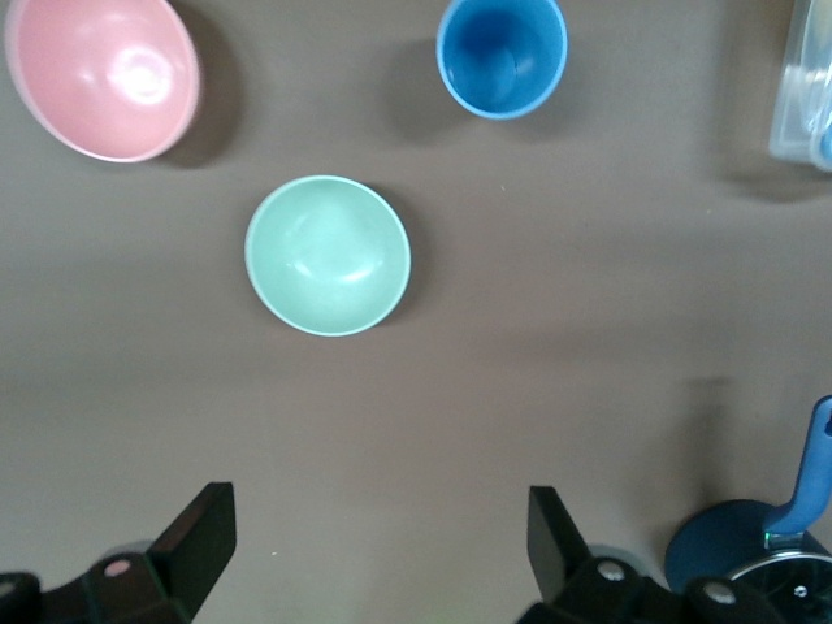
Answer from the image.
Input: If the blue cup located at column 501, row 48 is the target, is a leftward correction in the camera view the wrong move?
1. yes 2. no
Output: 1
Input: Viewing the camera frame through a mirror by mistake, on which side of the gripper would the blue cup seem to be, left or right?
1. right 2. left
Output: 2
